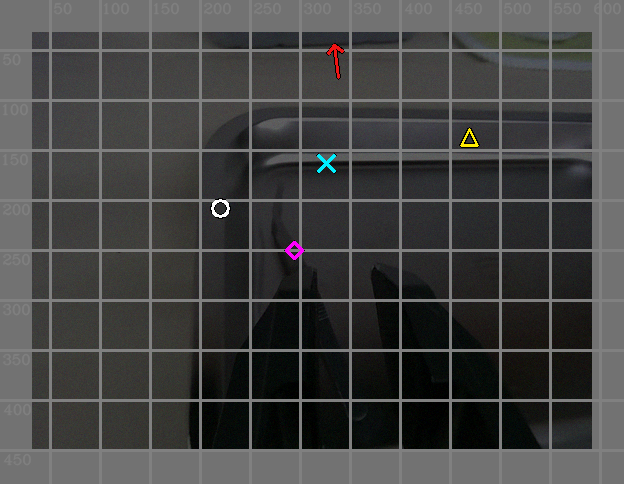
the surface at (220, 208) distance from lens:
164 millimetres
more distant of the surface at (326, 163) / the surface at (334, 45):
the surface at (334, 45)
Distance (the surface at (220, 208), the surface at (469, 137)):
182 millimetres
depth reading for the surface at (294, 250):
180 millimetres
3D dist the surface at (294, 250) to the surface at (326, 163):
77 millimetres
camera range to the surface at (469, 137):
242 millimetres
